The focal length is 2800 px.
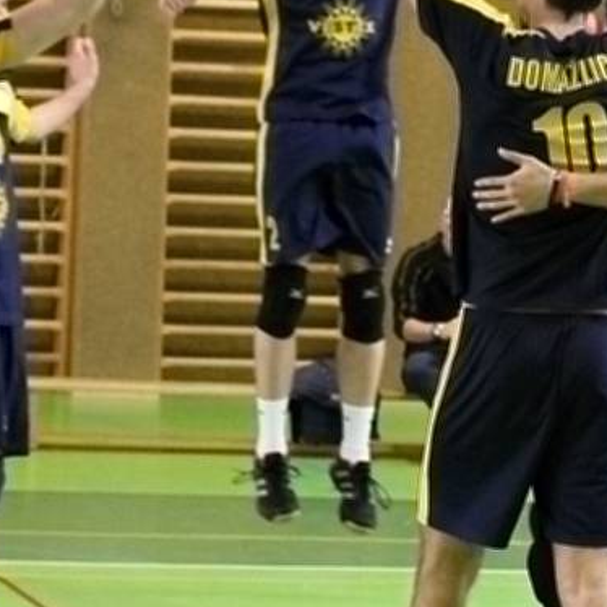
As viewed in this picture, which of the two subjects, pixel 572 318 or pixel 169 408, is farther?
pixel 169 408

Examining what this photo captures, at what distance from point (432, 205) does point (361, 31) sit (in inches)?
335

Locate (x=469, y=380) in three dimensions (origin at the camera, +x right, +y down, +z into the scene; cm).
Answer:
(34, 16, 574)

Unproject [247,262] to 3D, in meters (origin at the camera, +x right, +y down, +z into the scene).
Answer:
(-0.34, -0.25, 17.08)

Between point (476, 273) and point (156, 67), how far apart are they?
11.1 m

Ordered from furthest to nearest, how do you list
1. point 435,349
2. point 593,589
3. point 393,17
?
point 435,349 > point 393,17 > point 593,589

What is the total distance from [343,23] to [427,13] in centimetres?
278

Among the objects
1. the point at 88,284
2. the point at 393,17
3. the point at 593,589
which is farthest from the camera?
the point at 88,284

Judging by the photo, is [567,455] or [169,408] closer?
[567,455]

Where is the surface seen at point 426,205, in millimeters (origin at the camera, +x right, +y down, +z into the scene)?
(751, -602, 17177)

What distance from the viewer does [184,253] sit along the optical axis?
17087 millimetres

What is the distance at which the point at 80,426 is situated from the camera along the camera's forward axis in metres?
14.5

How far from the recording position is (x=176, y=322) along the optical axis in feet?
55.7

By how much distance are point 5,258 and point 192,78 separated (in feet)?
32.6

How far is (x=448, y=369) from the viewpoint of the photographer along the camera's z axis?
5826mm

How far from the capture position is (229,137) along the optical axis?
16.9 meters

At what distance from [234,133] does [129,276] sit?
109 centimetres

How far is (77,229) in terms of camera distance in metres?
16.7

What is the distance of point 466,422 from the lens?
5734mm

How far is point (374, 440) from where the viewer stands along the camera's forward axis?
13640 mm

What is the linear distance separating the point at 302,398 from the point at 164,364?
318cm

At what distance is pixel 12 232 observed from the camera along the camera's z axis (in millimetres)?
7295
